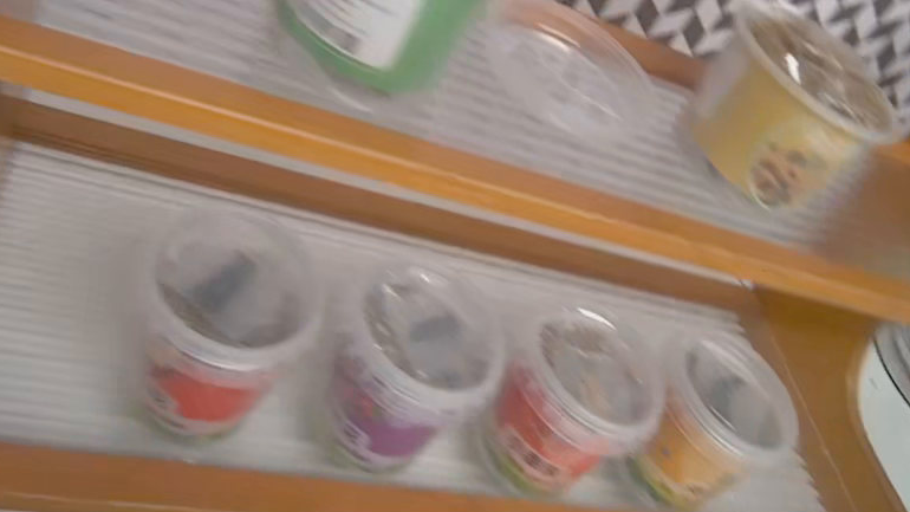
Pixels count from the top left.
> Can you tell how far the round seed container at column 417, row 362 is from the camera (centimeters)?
31.0 centimeters.
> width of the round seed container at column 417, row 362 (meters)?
That'd be about 0.077 meters.
